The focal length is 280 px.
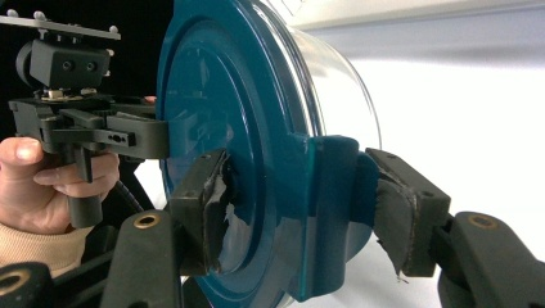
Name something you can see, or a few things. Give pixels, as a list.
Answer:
- bowl (341, 90)

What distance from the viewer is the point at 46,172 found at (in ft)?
0.725

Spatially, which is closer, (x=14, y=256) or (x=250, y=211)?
(x=250, y=211)

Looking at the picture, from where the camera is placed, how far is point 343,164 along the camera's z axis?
2.91 inches

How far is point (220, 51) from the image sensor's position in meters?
0.104

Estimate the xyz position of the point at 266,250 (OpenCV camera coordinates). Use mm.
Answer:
(-2, 32, 93)

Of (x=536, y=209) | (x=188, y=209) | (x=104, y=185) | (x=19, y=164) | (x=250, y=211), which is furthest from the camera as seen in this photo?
(x=104, y=185)

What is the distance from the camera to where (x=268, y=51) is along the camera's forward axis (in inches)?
3.17

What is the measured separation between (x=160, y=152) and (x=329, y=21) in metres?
0.234

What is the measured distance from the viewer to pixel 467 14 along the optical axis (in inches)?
8.31

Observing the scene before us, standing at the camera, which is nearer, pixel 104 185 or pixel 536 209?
pixel 536 209

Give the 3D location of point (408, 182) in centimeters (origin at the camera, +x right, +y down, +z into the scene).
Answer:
(3.6, 0.7, 7.3)

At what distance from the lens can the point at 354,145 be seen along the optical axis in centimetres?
7.4

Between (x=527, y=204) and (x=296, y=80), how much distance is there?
144 millimetres

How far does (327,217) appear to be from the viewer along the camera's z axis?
74 mm

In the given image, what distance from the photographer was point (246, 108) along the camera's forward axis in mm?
91

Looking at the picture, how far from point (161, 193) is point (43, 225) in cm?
14.6

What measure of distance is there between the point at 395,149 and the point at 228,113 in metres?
0.144
